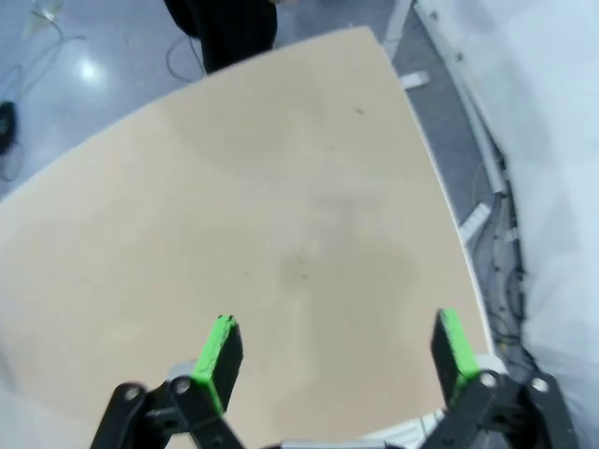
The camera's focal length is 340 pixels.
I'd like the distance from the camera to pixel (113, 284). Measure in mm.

Estimated at 426 millimetres.

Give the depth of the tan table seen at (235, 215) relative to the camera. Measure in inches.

Depth: 16.4 inches.

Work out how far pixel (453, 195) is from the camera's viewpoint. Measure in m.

1.232 metres, roughly.

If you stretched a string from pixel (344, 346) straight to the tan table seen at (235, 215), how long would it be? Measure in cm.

They're about 21.2 centimetres apart.

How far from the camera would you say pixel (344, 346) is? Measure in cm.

40.2 centimetres.

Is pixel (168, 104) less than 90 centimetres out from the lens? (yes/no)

yes

